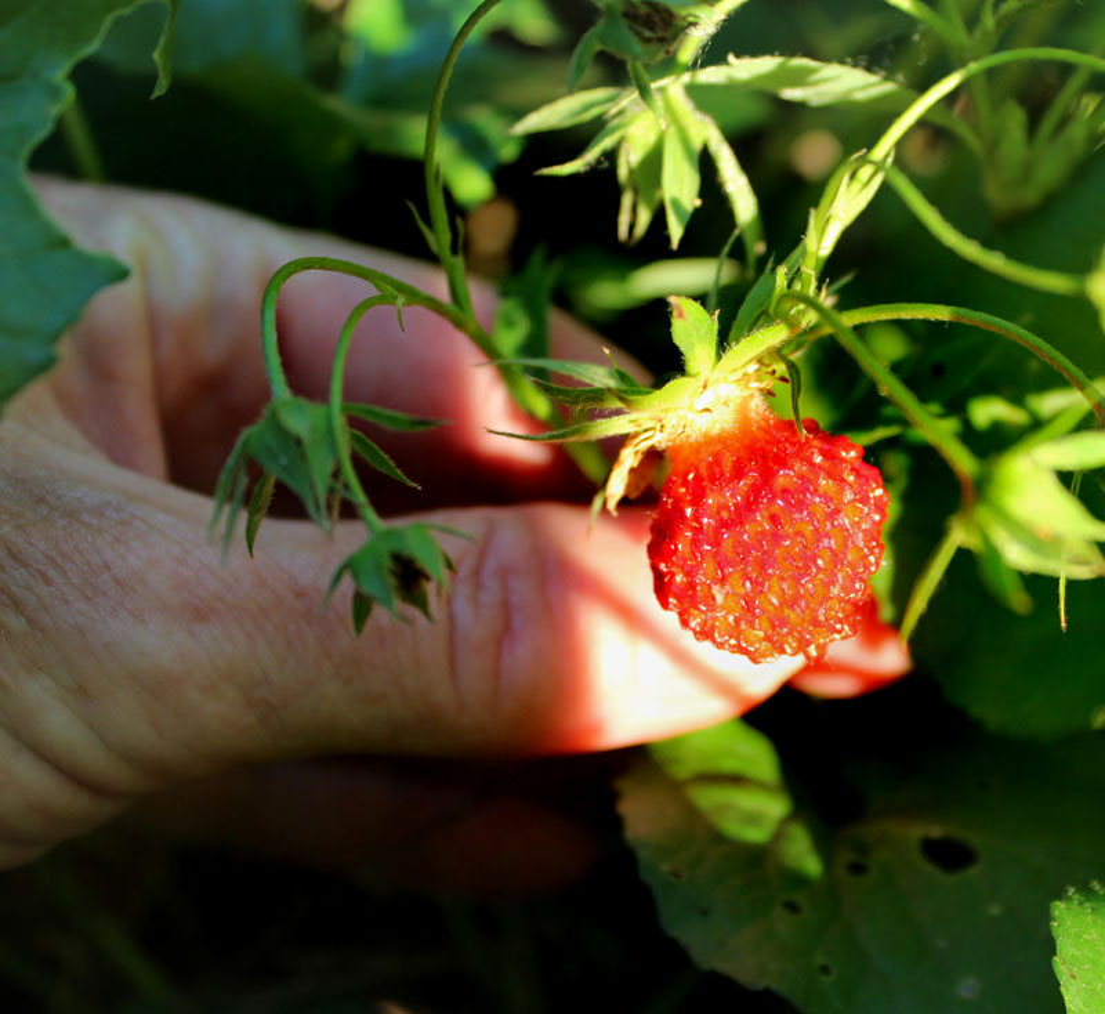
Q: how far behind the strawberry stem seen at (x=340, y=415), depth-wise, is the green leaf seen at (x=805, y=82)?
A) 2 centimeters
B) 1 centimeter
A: A)
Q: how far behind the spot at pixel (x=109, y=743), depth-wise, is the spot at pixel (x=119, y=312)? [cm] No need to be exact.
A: 4 centimeters.
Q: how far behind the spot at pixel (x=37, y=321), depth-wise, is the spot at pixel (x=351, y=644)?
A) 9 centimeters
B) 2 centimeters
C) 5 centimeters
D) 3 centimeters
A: D)
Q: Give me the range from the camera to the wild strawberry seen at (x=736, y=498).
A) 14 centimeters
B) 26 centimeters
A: A)
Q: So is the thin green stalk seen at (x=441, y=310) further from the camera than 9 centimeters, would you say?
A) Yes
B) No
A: A)
